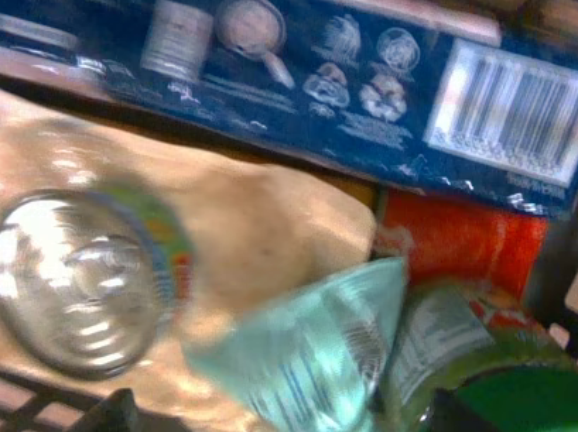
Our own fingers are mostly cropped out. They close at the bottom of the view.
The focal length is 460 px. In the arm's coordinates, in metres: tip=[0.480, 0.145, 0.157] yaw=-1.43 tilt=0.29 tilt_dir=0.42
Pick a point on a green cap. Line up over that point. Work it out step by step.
Green cap: at (544, 405)
Where the gripper would land: (299, 318)
Gap right in the picture ≈ 0.068 m
Gap up in the picture ≈ -0.013 m
Picture right, in the arm's axes = (cos(yaw), sin(yaw)) = (cos(-1.43), sin(-1.43)) = (0.140, -0.990)
Picture up, in the arm's axes = (-sin(yaw), cos(yaw)) = (0.990, 0.140)
Move = gap right × picture right + gap up × picture up = 0.068 × (0.140, -0.990) + (-0.013) × (0.990, 0.140) = (-0.003, -0.069) m
New position = tip + move = (0.480, 0.145) + (-0.003, -0.069) = (0.477, 0.076) m
Distance to move = √((-0.003)² + (-0.069)²) = 0.069 m
Lined up to begin with (within 0.02 m)? 0.069 ≥ 0.02, so no
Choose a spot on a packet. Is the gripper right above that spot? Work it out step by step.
Packet: at (296, 363)
Where the gripper would land: (299, 318)
Gap right in the picture ≈ -0.001 m
Gap up in the picture ≈ -0.014 m
Picture right, in the arm's axes = (cos(yaw), sin(yaw)) = (cos(-1.43), sin(-1.43)) = (0.140, -0.990)
Picture up, in the arm's axes = (-sin(yaw), cos(yaw)) = (0.990, 0.140)
Move = gap right × picture right + gap up × picture up = -0.001 × (0.140, -0.990) + (-0.014) × (0.990, 0.140) = (-0.014, -0.001) m
New position = tip + move = (0.480, 0.145) + (-0.014, -0.001) = (0.466, 0.144) m
Distance to move = √((-0.014)² + (-0.001)²) = 0.014 m
Lined up (within 0.02 m)? 0.014 < 0.02, so yes
